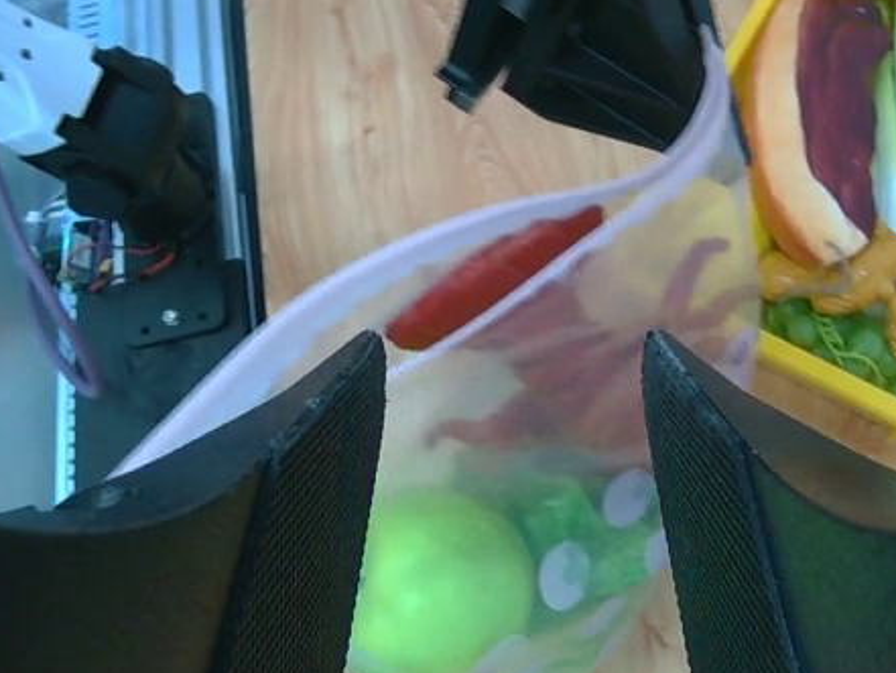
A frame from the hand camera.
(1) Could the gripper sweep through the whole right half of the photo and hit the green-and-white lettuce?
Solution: yes
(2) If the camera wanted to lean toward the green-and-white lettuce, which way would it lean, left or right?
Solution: right
